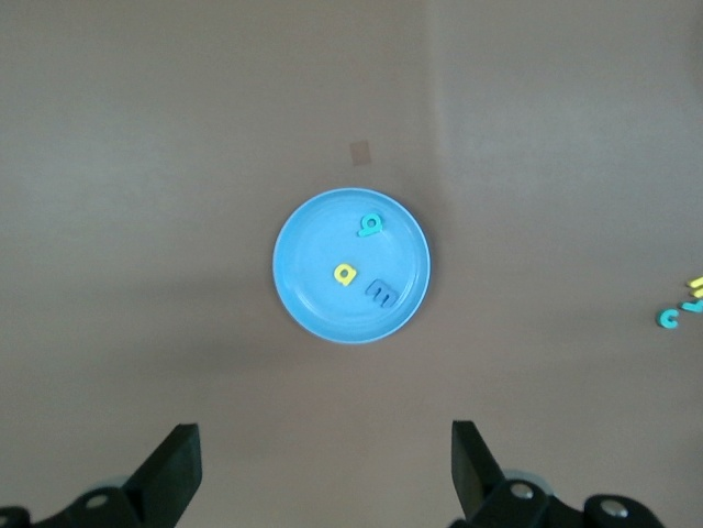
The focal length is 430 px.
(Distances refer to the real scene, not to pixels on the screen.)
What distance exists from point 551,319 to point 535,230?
12.2 cm

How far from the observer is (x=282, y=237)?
0.53m

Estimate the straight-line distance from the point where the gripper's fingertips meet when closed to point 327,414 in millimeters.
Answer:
451

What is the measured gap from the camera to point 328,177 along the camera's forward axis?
542 mm

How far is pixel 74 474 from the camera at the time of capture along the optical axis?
2.023 feet

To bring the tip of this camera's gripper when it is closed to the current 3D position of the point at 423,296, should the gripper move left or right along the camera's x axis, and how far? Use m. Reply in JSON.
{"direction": "right", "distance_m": 0.097}

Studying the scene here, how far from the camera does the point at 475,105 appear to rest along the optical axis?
525 millimetres

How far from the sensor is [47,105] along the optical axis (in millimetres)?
538

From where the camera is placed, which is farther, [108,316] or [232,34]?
[108,316]

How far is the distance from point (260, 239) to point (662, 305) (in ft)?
1.76

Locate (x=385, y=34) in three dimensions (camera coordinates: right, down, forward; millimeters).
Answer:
(37, -285, 515)

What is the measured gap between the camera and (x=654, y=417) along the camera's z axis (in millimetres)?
581

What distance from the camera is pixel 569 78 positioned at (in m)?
0.52

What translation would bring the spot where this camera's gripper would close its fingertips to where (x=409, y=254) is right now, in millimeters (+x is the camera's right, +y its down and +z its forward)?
(80, -80, 382)

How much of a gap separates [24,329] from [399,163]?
1.835ft

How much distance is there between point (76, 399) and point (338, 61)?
23.00 inches

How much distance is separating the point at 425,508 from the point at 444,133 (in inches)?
20.55

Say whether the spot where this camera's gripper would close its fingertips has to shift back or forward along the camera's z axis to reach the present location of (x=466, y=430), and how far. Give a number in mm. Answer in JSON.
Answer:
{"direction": "back", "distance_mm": 28}

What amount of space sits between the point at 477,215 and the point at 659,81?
270 millimetres

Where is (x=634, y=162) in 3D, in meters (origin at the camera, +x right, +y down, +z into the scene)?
(0.351, -0.134, 0.531)

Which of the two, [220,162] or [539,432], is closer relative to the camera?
[220,162]

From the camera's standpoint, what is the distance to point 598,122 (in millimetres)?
524

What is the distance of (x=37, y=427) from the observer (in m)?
0.61

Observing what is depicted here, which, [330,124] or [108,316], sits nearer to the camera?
[330,124]

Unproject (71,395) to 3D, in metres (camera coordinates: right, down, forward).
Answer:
(-0.401, 0.179, 0.598)
